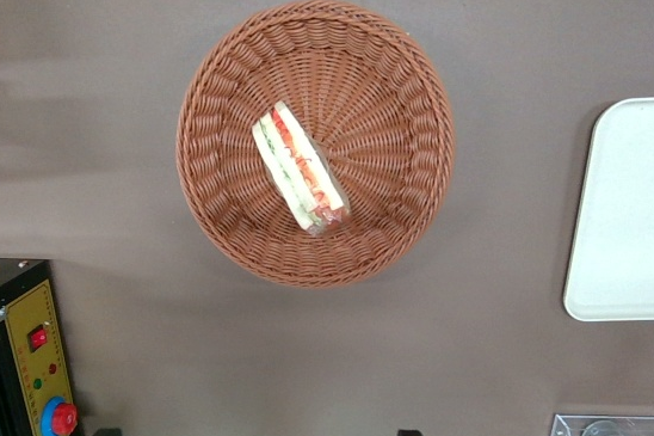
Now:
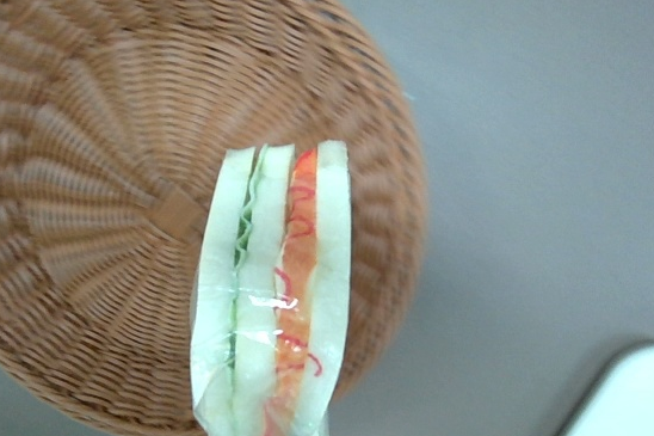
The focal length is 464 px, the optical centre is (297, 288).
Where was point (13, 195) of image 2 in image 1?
[223, 185]
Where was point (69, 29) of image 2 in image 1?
[229, 84]
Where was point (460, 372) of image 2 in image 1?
[503, 176]
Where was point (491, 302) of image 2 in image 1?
[503, 126]
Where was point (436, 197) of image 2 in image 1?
[446, 81]
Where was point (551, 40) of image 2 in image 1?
out of view
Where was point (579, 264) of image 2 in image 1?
[546, 79]
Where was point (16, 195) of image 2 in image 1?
[224, 185]
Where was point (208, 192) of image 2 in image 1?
[323, 136]
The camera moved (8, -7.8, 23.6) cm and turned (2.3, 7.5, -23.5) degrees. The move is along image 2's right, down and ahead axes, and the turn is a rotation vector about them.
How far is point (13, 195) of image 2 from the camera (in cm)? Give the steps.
In image 1: (223, 185)
Lens distortion: small
Corrected for the turn = (223, 185) rotated by (-2.3, -7.5, 23.5) degrees = (207, 168)
Disparity in x = 207 − 13 = 194 px
Pixels from centre = 207 − 297 = -90 px
Depth = (focal length × move right − pixels from centre × move ahead) / disparity = (464 × 8 − (-90) × 23.6) / 194 = (3712 − (-2124)) / 194 = 5836 / 194 = 30.1 cm
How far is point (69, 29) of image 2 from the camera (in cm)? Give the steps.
In image 1: (229, 84)
Lens distortion: small
Corrected for the turn = (229, 84) rotated by (-2.3, -7.5, 23.5) degrees = (253, 80)
Disparity in x = 253 − 69 = 184 px
Pixels from centre = 253 − 297 = -44 px
Depth = (focal length × move right − pixels from centre × move ahead) / disparity = (464 × 8 − (-44) × 23.6) / 184 = (3712 − (-1038.4)) / 184 = 4750.4 / 184 = 25.8 cm
